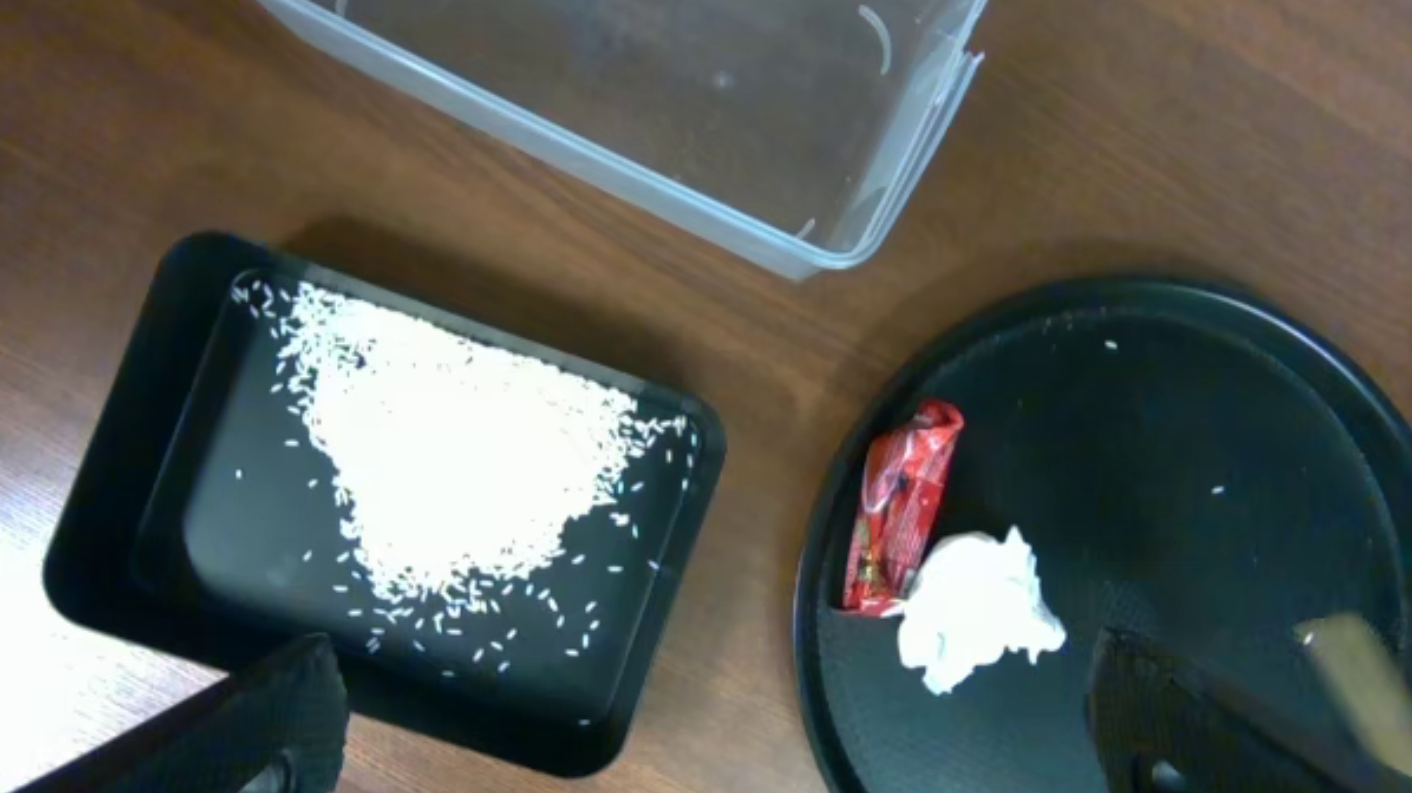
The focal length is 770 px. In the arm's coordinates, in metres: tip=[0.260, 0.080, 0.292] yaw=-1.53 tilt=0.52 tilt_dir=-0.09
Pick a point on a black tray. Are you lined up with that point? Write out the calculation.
Black tray: at (1141, 390)
Spot straight below the gripper: (675, 499)
Gap right in the picture ~ 0.251 m
Gap up in the picture ~ 0.061 m
Picture right, in the arm's axes = (cos(yaw), sin(yaw)) = (cos(-1.53), sin(-1.53)) = (0.041, -0.999)
Picture up, in the arm's axes = (-sin(yaw), cos(yaw)) = (0.999, 0.041)
Move = gap right * picture right + gap up * picture up = 0.251 * (0.041, -0.999) + 0.061 * (0.999, 0.041) = (0.071, -0.248) m
New position = tip + move = (0.260, 0.080) + (0.071, -0.248) = (0.331, -0.168) m
Length of the move = sqrt(0.071**2 + (-0.248)**2) = 0.258 m
Lined up (within 0.02 m)? 0.258 >= 0.02, so no
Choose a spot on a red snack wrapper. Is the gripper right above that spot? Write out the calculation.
Red snack wrapper: at (912, 449)
Spot straight below the gripper: (675, 499)
Gap right in the picture ~ 0.113 m
Gap up in the picture ~ 0.027 m
Picture right, in the arm's axes = (cos(yaw), sin(yaw)) = (cos(-1.53), sin(-1.53)) = (0.041, -0.999)
Picture up, in the arm's axes = (-sin(yaw), cos(yaw)) = (0.999, 0.041)
Move = gap right * picture right + gap up * picture up = 0.113 * (0.041, -0.999) + 0.027 * (0.999, 0.041) = (0.032, -0.112) m
New position = tip + move = (0.260, 0.080) + (0.032, -0.112) = (0.292, -0.032) m
Length of the move = sqrt(0.032**2 + (-0.112)**2) = 0.116 m
Lined up (within 0.02 m)? 0.116 >= 0.02, so no
